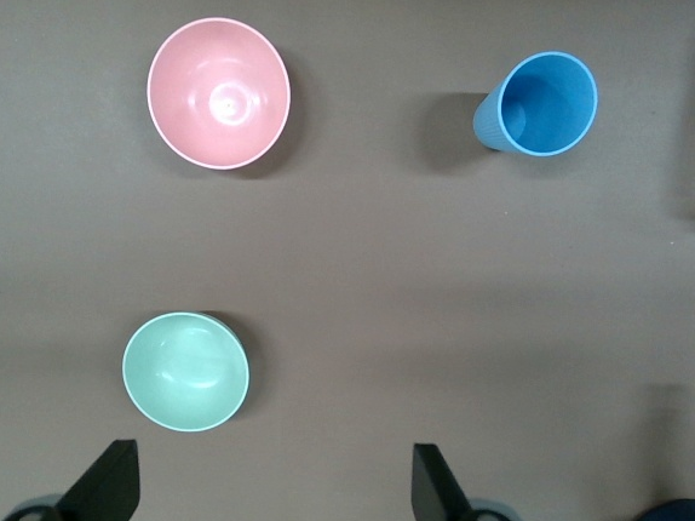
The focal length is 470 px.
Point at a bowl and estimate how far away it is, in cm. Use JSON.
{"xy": [217, 90], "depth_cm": 47.8}
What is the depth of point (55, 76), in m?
0.49
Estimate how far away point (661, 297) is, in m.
0.53
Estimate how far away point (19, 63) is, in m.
0.49
